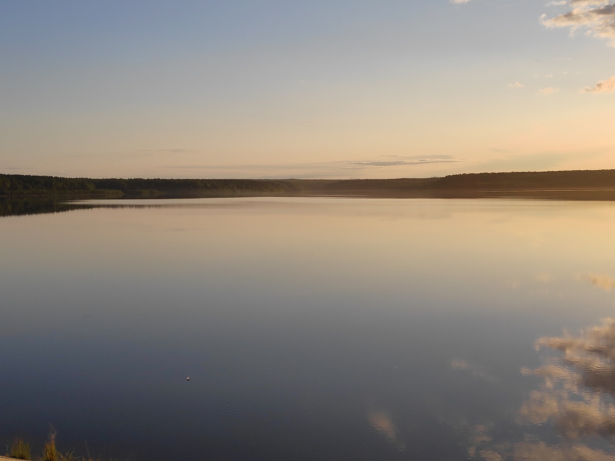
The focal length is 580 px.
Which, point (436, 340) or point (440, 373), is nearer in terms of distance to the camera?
point (440, 373)

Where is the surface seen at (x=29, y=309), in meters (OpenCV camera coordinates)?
(-5.91, 1.69, 12.36)

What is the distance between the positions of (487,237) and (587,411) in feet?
61.3

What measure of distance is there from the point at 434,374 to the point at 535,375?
1432 mm

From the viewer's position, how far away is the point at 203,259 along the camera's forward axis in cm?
1909

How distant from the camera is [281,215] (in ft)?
142

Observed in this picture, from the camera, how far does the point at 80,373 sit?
330 inches

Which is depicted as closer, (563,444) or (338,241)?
(563,444)

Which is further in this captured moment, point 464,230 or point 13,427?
point 464,230

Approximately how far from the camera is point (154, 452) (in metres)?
6.03

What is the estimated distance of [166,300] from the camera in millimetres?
13109

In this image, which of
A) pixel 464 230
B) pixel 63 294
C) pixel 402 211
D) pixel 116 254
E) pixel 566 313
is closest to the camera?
pixel 566 313

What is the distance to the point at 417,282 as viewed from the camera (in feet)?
49.0

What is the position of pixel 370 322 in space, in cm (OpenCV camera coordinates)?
(121, 176, 1101)

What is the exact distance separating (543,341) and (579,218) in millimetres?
27061

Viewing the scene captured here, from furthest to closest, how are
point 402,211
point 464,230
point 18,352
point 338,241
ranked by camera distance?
point 402,211, point 464,230, point 338,241, point 18,352

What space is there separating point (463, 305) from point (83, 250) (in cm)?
1506

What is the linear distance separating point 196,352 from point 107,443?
9.92ft

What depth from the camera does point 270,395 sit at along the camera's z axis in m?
7.46

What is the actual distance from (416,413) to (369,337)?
3.07 meters

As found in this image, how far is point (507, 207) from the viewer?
4864 centimetres

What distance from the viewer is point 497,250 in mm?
20648

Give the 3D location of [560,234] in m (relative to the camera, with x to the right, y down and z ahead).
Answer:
(11.09, 0.22, 25.44)
